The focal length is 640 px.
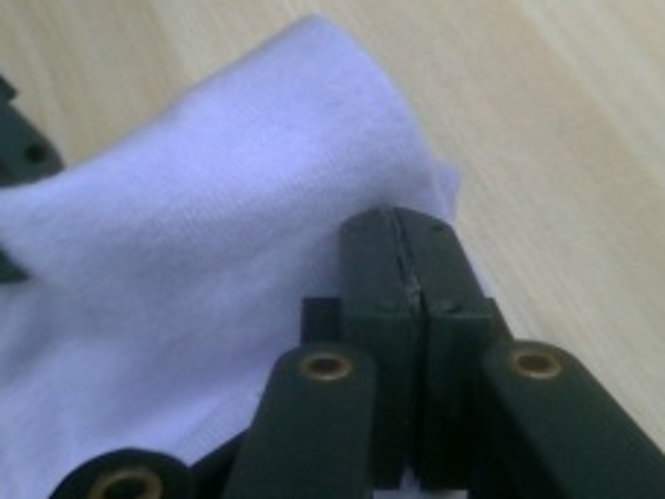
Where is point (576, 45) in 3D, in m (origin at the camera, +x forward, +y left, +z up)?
(0.150, -0.059, 0.049)

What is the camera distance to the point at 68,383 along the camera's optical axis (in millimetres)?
98

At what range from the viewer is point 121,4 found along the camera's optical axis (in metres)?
0.150

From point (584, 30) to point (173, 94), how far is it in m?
0.099

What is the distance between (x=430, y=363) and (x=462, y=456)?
0.47 inches

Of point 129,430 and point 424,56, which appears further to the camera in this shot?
point 424,56

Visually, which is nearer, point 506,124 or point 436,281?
point 436,281

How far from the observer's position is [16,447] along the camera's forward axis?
10.1 centimetres

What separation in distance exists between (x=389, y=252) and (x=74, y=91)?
0.307 ft

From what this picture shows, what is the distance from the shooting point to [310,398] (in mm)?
63

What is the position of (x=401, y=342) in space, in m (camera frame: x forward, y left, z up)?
(0.074, -0.008, -0.011)

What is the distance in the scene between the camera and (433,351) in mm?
73

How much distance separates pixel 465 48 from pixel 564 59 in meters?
0.024

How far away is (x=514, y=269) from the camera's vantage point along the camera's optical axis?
0.131 metres

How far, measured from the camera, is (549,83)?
14.6 centimetres

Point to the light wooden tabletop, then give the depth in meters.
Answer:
(622, 89), 0.146 meters

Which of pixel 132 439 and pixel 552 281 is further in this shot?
pixel 552 281

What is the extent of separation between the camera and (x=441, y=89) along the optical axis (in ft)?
0.476
